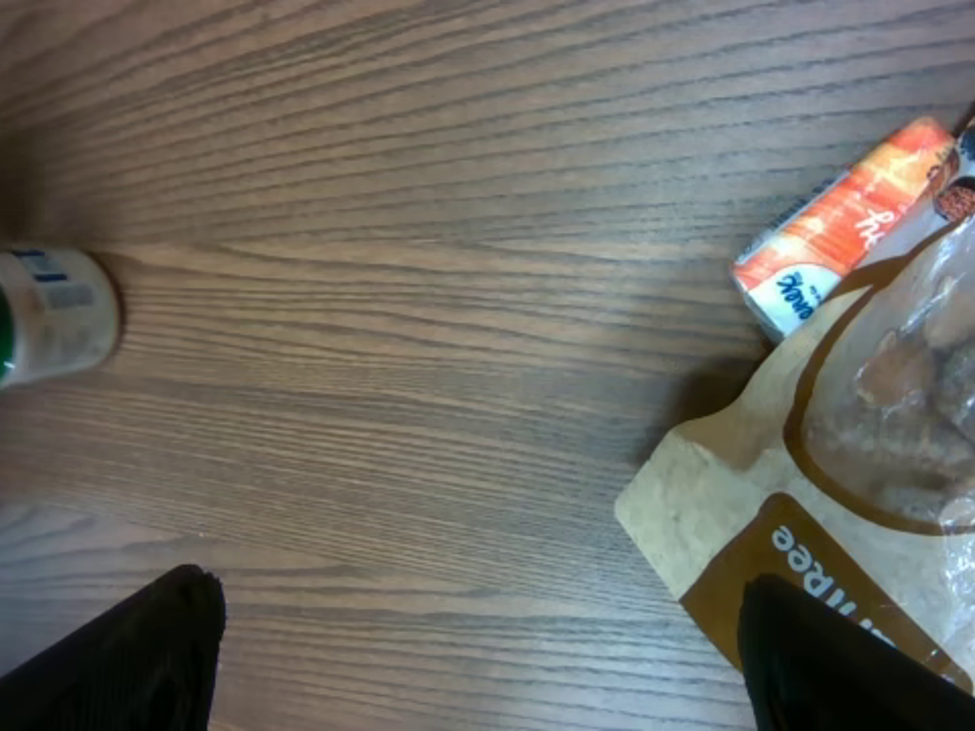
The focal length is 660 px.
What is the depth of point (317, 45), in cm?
29.0
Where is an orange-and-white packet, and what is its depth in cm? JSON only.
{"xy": [805, 254], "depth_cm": 22.1}
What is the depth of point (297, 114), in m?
0.300
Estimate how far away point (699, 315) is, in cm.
25.9
